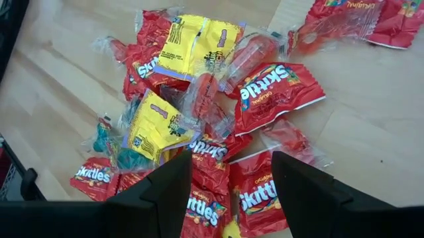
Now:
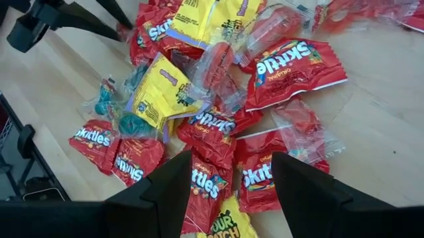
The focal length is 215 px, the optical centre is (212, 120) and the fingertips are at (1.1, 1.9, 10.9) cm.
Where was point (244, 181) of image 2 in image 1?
[241, 205]
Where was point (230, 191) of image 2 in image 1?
[230, 216]
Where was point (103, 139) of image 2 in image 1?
[103, 176]
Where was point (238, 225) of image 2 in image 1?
out of view
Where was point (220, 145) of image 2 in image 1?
[215, 171]
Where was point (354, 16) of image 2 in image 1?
[322, 38]
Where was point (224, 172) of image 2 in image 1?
[222, 198]
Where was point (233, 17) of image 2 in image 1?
[214, 49]
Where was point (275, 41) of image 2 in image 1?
[254, 67]
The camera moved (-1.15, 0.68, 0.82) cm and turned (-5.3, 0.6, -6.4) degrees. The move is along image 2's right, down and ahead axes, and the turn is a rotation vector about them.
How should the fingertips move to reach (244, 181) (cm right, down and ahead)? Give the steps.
Same point in image 1: (241, 205)
Lens distortion: small
With the camera's turn undone = (241, 205) rotated by (5.3, -0.6, 6.4) degrees = (230, 185)
Shift in x = 230 - 244 = -14 px
Pixels from centre = 230 - 212 = 18 px
Depth = (focal length * move right - pixels from centre * move ahead) / shift = (215 * (-1.15) - 18 * 0.82) / (-14) = (-247.25 - 14.76) / (-14) = -262.01 / (-14) = 18.7 cm
Right of the camera = (x - centre x) * depth / focal length = (244 - 212) * 18.7 / 215 = 2.8 cm
Down from the camera = (y - centre y) * depth / focal length = (181 - 120) * 18.7 / 215 = 5.3 cm
From the fingertips = (right, down, depth) - fingertips = (2.8, 5.3, 18.7) - (1.1, 1.9, 10.9) = (1.7, 3.4, 7.8) cm
Between the fingers? no
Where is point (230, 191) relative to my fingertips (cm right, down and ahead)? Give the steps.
Same point in image 1: (230, 216)
Lens distortion: small
With the camera's turn undone = (230, 216) rotated by (5.3, -0.6, 6.4) degrees = (218, 194)
Shift in x = 218 - 230 = -12 px
Pixels from centre = 218 - 212 = 6 px
Depth = (focal length * move right - pixels from centre * move ahead) / shift = (215 * (-1.15) - 6 * 0.82) / (-12) = (-247.25 - 4.92) / (-12) = -252.17 / (-12) = 21.0 cm
Right of the camera = (x - centre x) * depth / focal length = (230 - 212) * 21.0 / 215 = 1.8 cm
Down from the camera = (y - centre y) * depth / focal length = (191 - 120) * 21.0 / 215 = 6.9 cm
From the fingertips = (right, down, depth) - fingertips = (1.8, 6.9, 21.0) - (1.1, 1.9, 10.9) = (0.7, 5.0, 10.1) cm
Between the fingers? no
